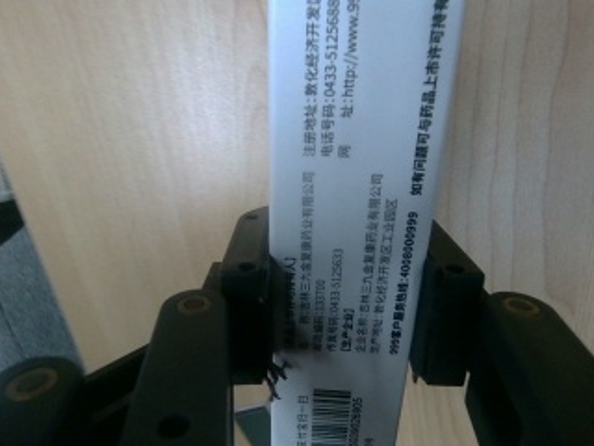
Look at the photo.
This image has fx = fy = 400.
**Question:** Is the camera more than 10 inches away from the surface at (x=147, y=91)? Answer yes or no.
**Answer:** no

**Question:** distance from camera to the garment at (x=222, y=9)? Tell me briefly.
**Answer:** I can't spot any garment.

**Question:** Depth reading at the carton at (x=355, y=186)? Tell me briefly.
**Answer:** The depth of the carton at (x=355, y=186) is 2.9 inches.

